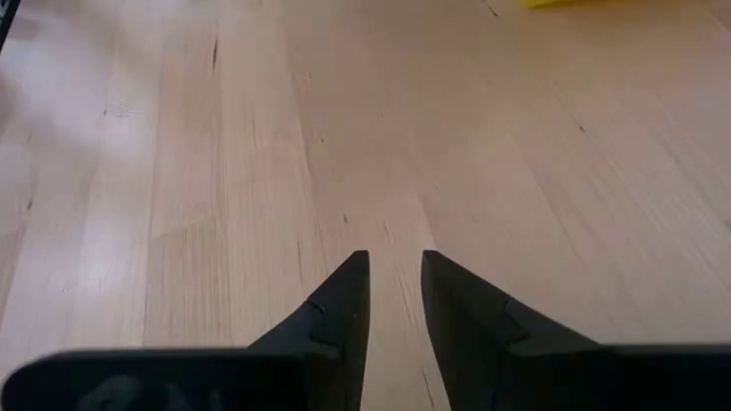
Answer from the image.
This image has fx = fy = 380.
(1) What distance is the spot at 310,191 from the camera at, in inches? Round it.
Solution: about 7 inches
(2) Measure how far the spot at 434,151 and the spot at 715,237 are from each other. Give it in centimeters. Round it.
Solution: about 10 centimeters
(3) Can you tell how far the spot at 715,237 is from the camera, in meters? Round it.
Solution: about 0.12 meters
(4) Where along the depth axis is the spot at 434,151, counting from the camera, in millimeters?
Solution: about 165 millimeters
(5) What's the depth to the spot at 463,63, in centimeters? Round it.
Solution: about 18 centimeters
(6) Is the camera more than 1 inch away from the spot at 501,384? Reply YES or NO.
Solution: YES
